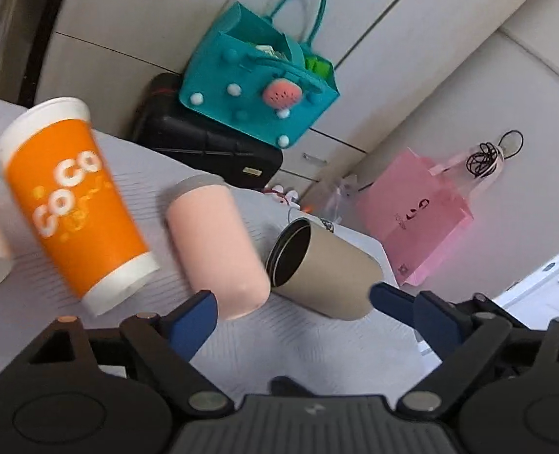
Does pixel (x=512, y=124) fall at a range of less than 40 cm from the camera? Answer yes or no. No
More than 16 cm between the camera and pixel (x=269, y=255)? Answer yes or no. Yes
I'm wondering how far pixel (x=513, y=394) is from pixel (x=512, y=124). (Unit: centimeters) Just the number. 100.5
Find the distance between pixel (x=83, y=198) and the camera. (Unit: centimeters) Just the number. 20.2
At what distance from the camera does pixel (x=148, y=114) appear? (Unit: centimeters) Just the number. 69.0
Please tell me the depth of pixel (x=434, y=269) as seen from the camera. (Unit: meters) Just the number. 0.916
